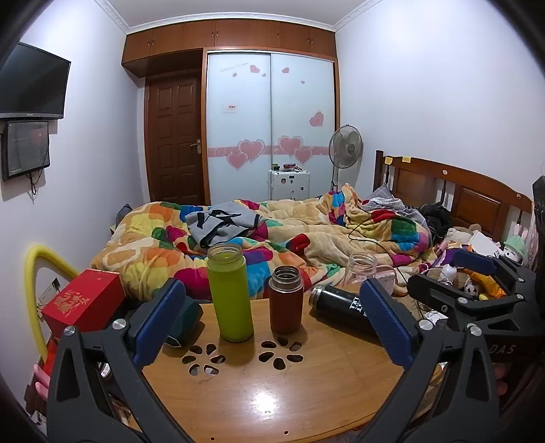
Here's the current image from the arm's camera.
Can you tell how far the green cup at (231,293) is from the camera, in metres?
0.30
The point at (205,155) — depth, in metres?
2.07
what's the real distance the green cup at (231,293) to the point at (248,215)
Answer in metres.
0.69
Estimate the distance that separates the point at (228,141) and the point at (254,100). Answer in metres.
0.54
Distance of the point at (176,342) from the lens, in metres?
0.30
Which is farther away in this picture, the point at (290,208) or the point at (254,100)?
point at (254,100)
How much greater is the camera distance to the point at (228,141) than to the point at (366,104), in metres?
0.41
